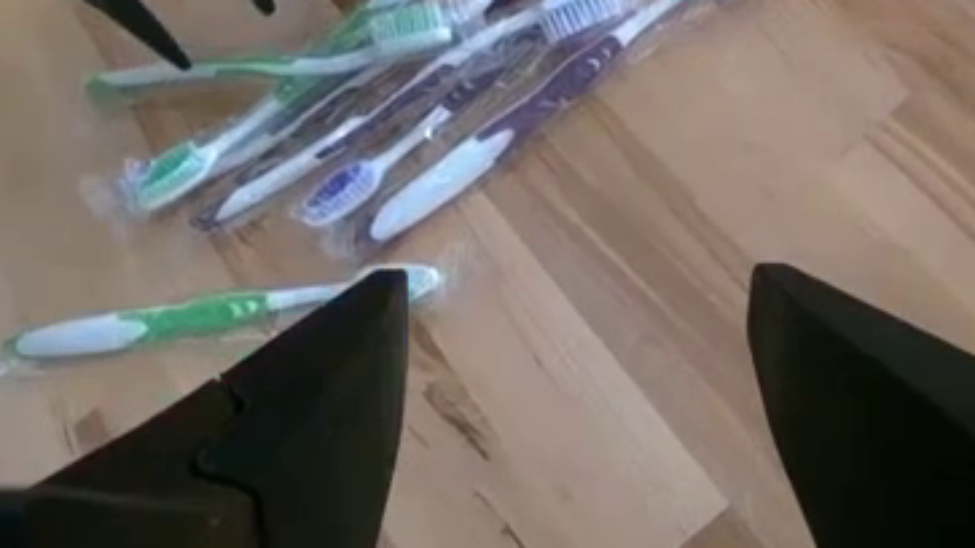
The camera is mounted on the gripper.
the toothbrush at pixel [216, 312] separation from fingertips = 24.3 cm
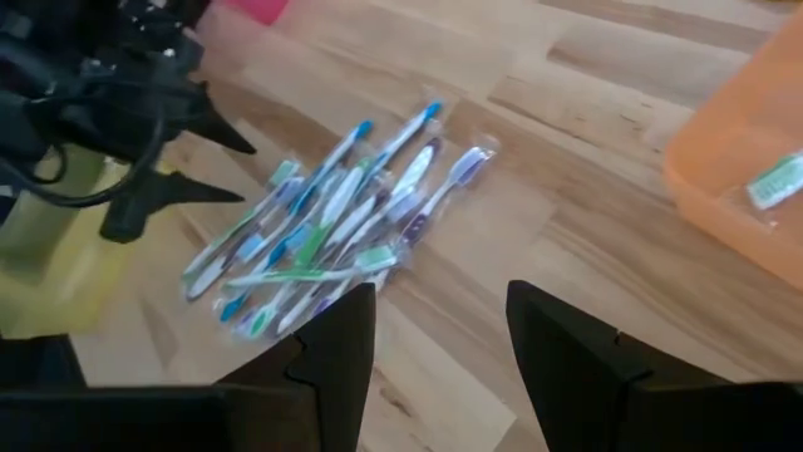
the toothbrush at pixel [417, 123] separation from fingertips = 25.7 cm
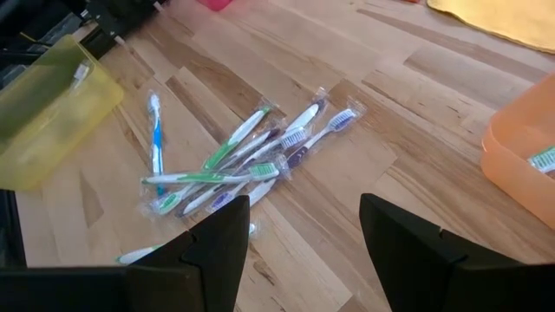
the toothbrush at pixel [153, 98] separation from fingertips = 42.9 cm
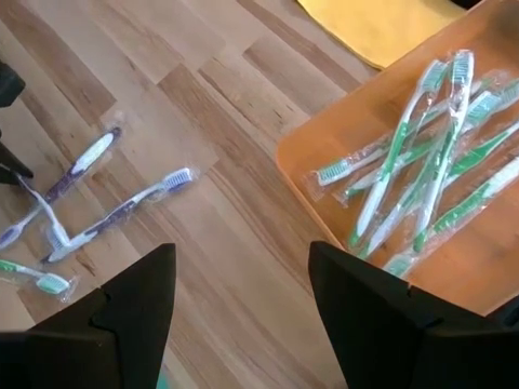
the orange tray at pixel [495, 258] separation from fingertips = 29.7 cm
